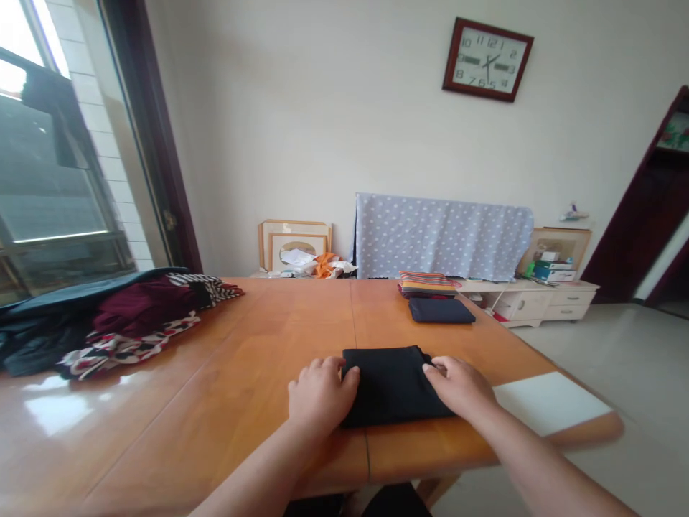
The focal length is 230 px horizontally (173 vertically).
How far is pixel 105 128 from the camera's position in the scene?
1261 millimetres

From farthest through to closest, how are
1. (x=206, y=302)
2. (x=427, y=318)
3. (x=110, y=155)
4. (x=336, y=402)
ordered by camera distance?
1. (x=110, y=155)
2. (x=206, y=302)
3. (x=427, y=318)
4. (x=336, y=402)

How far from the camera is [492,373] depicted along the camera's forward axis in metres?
0.428

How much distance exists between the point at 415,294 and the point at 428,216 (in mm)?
936

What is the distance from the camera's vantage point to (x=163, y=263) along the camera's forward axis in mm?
1585

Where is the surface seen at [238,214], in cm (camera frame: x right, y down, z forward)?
(-68.2, -38.3, 168.7)

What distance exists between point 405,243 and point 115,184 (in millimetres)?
1619

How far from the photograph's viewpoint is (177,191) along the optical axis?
144.0 cm

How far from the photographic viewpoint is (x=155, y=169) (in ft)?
4.351

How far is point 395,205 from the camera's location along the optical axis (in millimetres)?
1429

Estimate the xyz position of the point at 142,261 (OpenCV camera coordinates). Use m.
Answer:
(-1.204, 0.027, 1.638)

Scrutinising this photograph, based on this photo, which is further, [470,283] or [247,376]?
[470,283]

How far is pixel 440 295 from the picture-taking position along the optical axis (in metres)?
0.767

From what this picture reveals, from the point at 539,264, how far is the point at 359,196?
186.2cm

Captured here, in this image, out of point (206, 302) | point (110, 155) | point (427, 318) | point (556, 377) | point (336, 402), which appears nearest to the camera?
point (336, 402)

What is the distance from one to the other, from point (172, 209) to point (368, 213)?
3.494 ft

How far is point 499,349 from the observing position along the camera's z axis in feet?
1.595

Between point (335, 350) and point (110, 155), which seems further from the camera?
point (110, 155)

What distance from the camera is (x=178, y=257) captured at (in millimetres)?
1575

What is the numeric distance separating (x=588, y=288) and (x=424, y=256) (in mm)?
1618

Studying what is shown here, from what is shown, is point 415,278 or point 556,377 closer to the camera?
point 556,377

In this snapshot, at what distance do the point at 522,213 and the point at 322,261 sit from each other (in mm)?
1517

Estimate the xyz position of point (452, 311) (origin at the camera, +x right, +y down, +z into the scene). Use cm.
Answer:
(32.8, 21.3, 63.8)
